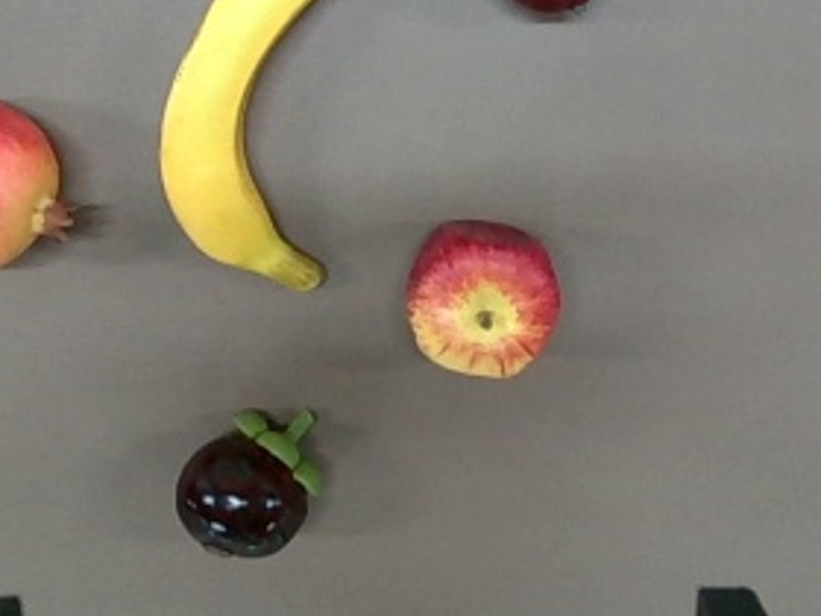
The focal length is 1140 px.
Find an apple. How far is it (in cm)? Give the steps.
Location: (482, 294)
Endpoints: (409, 287), (557, 311)
Size in pixels = sqrt((557 - 409)^2 + (311 - 287)^2) = 150 px
Actual size: about 6.5 cm
Distance from the camera = focal length * actual size / size in pixels = 1140 * 6.5 / 150 = 49.4 cm
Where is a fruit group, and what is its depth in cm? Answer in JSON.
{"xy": [244, 497], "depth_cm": 51.9}
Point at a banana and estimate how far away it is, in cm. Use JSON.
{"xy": [244, 86], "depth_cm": 50.3}
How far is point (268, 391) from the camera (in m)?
0.561
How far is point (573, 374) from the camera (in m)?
0.562
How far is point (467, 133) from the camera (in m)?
0.535
